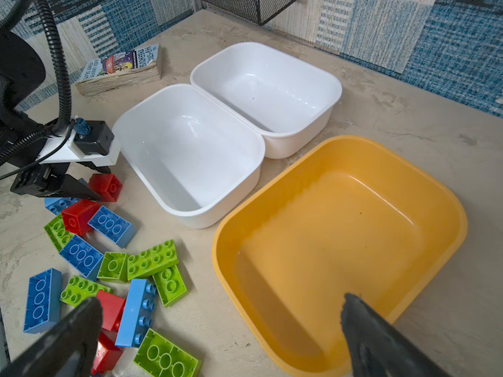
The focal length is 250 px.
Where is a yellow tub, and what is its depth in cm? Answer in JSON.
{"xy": [355, 224], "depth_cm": 31.5}
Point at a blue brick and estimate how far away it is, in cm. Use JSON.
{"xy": [44, 283], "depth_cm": 32.8}
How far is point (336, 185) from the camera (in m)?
0.349
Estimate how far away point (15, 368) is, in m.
0.063
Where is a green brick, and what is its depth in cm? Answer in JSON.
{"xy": [158, 257], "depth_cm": 31.3}
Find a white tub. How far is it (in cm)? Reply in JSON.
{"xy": [192, 151], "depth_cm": 43.1}
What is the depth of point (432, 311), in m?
0.256
